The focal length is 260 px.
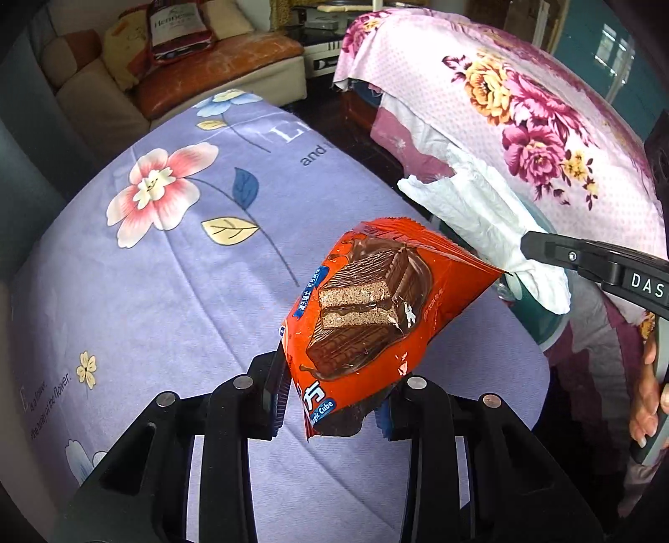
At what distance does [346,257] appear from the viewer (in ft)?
0.301

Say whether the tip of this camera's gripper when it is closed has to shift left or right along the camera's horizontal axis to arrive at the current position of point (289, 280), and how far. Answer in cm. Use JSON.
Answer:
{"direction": "left", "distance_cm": 2.8}

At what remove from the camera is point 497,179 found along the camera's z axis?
139 mm

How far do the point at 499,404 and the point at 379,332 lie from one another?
0.159 ft

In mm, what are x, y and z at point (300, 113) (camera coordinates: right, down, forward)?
(-129, -759, 1064)

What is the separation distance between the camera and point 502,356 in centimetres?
15.9

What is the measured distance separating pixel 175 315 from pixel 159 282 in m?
0.038

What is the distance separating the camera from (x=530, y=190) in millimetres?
331

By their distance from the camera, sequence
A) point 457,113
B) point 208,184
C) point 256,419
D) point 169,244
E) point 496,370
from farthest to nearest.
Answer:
point 457,113 > point 208,184 > point 169,244 > point 496,370 > point 256,419

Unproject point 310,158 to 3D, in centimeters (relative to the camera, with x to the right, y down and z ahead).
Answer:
(-1.8, -11.4, 24.1)

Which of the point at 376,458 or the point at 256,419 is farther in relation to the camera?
the point at 376,458

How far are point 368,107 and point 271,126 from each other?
0.529 metres

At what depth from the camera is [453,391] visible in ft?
0.501

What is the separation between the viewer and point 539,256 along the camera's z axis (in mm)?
117

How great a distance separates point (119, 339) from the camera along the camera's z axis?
0.564 feet

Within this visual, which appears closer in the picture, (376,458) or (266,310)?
(376,458)

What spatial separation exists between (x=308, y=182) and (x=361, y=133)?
681mm

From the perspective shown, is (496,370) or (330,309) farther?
(496,370)

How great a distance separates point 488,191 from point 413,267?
10.6cm

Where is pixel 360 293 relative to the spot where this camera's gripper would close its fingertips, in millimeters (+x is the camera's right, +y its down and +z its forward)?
(11, -28, -49)

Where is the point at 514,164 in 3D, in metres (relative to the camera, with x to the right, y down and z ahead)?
(0.332, -0.190, 0.338)

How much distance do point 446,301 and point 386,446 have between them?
0.124 metres

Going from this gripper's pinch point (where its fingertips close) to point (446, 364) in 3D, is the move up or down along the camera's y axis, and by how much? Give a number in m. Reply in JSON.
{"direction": "down", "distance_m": 0.031}

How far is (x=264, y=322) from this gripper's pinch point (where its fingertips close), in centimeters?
6.5

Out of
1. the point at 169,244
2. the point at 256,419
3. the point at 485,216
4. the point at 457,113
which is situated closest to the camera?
the point at 256,419

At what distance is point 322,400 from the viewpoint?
0.075 m

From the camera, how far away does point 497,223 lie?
0.130m
